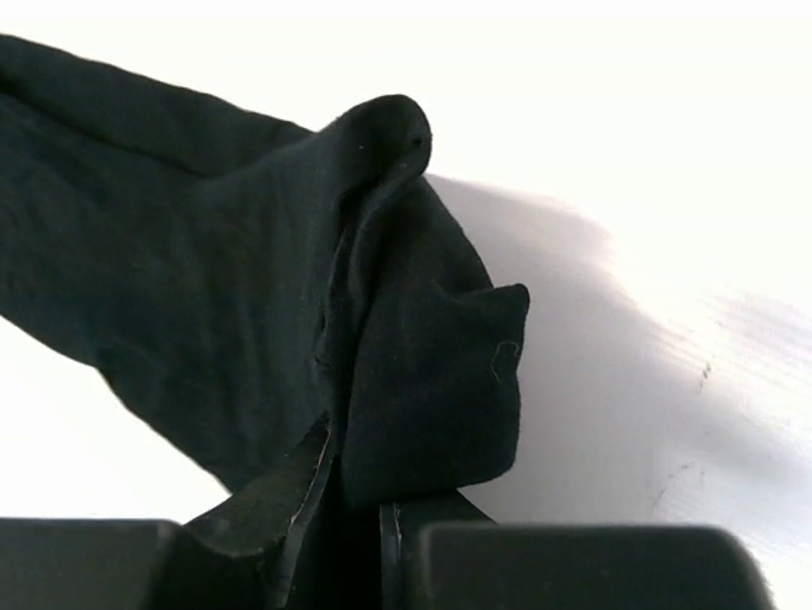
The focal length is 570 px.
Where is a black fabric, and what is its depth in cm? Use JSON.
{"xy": [258, 275], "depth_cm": 29.1}
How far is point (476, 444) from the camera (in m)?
0.105
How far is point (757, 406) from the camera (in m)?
0.186
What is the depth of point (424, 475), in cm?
9.6
